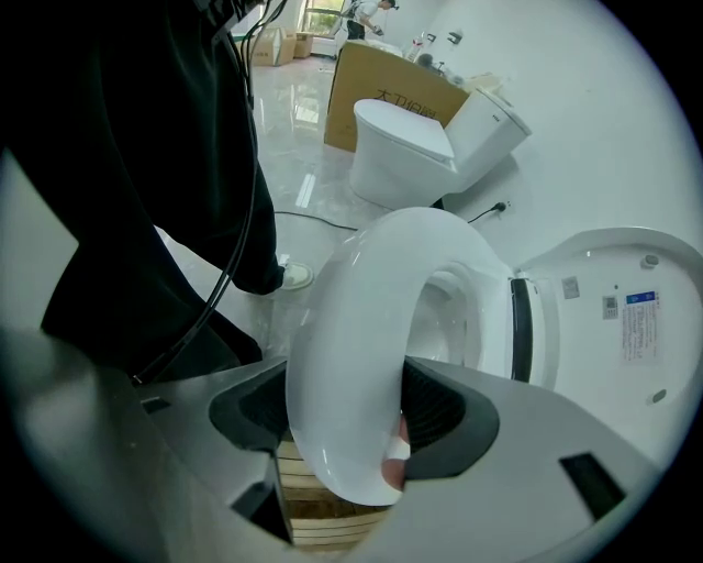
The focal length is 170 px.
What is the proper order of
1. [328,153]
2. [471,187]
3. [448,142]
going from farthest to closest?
1. [328,153]
2. [471,187]
3. [448,142]

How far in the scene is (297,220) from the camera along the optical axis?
2.487ft

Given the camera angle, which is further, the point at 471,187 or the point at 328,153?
the point at 328,153

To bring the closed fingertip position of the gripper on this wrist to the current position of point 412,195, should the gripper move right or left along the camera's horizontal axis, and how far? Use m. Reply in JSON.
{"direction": "right", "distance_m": 0.328}

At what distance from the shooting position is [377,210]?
0.890 meters

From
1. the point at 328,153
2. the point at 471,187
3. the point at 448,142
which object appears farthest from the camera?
the point at 328,153

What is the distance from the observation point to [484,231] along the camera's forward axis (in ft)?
2.025

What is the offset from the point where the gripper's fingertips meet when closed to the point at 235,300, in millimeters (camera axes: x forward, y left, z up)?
(512, 480, -39)

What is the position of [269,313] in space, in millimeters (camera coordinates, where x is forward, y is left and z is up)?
(643, 335, -145)

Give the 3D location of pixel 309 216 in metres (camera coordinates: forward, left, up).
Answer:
(0.779, 0.203, 0.314)

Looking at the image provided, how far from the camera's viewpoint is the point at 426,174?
61.2cm

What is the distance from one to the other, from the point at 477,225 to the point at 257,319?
1088mm

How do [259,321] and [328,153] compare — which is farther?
[328,153]

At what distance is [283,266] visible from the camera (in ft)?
2.078

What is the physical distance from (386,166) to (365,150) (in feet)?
0.382

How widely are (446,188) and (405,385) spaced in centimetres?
86.8

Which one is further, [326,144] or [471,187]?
[326,144]

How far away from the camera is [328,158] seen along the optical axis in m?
0.910

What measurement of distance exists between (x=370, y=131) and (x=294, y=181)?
492mm

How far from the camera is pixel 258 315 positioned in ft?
2.071

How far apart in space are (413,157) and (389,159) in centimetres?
10.0

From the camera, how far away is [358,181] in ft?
2.642

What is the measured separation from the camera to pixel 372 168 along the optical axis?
67.5 centimetres

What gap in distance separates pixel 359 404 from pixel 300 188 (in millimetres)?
958

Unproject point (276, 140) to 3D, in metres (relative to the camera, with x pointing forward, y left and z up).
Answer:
(0.853, 0.491, 0.926)

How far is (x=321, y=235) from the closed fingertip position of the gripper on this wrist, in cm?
72.5

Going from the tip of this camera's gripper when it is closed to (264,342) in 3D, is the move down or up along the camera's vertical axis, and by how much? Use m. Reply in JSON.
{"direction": "down", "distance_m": 0.207}
